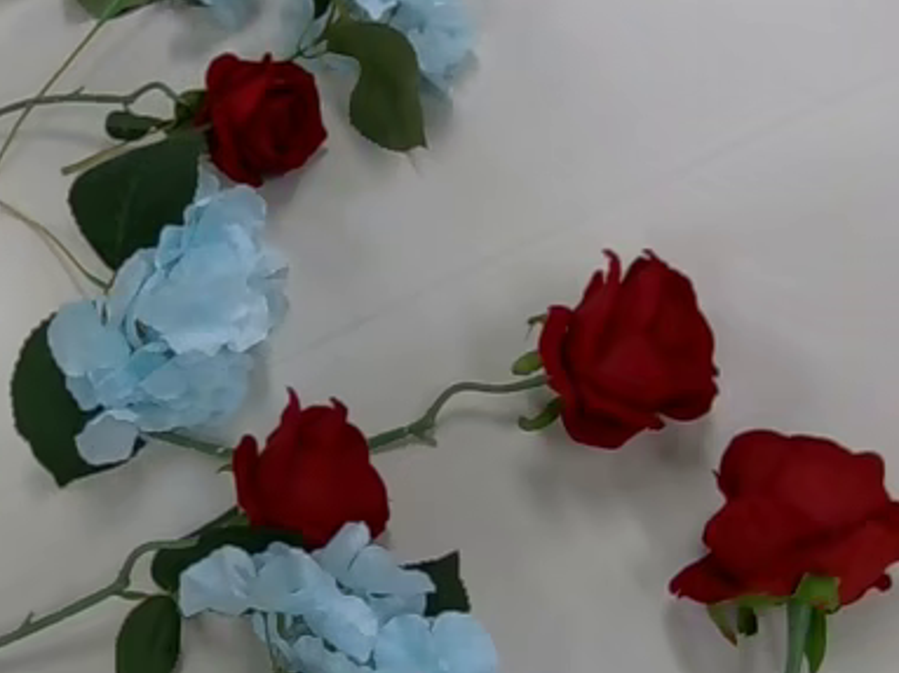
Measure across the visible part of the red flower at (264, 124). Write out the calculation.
Physical size ≈ 7.6 cm
Edges: (236, 57), (284, 172)
Size in the image = √((284 - 236)² + (172 - 57)²) = 125 px
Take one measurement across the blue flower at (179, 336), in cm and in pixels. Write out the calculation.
Physical size ≈ 9.8 cm
Edges: (119, 273), (241, 400)
Size in the image = √((241 - 119)² + (400 - 273)²) = 176 px
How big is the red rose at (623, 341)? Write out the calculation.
Physical size ≈ 7.7 cm
Edges: (598, 270), (655, 427)
Size in the image = √((655 - 598)² + (427 - 270)²) = 167 px
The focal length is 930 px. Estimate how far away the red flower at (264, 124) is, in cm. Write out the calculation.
Depth = focal length × physical size / size in the image = 930 × 7.6 / 125 = 56.5 cm
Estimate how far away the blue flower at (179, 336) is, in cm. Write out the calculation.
Depth = focal length × physical size / size in the image = 930 × 9.8 / 176 = 51.8 cm
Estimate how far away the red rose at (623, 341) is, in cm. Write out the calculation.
Depth = focal length × physical size / size in the image = 930 × 7.7 / 167 = 42.9 cm
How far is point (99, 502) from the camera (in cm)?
52.4
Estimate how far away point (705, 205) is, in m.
0.49
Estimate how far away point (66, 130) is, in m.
0.70
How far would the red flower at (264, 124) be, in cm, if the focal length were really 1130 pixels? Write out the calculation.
Depth = focal length × physical size / size in the image = 1130 × 7.6 / 125 = 68.7 cm
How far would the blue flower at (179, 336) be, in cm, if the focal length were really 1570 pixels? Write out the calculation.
Depth = focal length × physical size / size in the image = 1570 × 9.8 / 176 = 87.4 cm
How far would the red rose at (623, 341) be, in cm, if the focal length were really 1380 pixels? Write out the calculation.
Depth = focal length × physical size / size in the image = 1380 × 7.7 / 167 = 63.6 cm
